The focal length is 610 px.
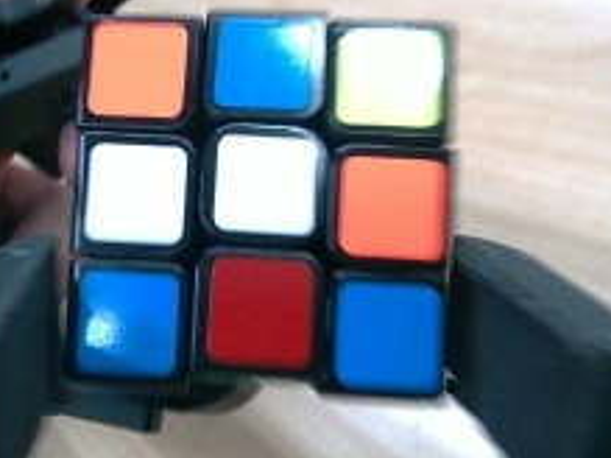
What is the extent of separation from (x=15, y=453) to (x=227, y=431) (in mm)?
151

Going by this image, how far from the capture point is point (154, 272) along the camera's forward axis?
80 mm

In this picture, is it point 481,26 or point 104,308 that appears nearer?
point 104,308

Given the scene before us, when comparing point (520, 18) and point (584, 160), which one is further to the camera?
point (520, 18)

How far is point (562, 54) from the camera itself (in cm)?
28.6

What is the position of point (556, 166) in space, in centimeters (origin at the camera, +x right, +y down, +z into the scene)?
(9.2, -2.3, 24.6)

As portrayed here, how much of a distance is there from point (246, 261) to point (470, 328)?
3.2 centimetres

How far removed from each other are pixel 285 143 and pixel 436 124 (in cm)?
2.0

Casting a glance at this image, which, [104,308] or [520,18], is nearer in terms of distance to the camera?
[104,308]

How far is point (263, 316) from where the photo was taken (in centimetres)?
8.1

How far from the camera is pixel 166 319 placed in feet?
0.26

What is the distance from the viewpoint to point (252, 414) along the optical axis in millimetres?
212

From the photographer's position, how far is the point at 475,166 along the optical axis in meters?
0.26

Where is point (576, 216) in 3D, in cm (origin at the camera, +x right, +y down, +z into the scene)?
(9.2, -0.4, 22.9)

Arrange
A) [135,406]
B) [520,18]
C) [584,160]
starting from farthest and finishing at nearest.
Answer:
1. [520,18]
2. [584,160]
3. [135,406]

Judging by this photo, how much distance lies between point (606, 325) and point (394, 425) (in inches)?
5.34

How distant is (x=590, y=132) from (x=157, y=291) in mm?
218

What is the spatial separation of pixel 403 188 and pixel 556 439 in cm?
3.4

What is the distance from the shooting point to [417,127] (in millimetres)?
85

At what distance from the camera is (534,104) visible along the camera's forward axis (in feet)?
0.89

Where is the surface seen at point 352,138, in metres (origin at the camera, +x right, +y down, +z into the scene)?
(0.006, -0.012, 0.083)

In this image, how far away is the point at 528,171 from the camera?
0.25 metres

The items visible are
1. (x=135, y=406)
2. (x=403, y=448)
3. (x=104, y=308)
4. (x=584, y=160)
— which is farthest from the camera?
(x=584, y=160)
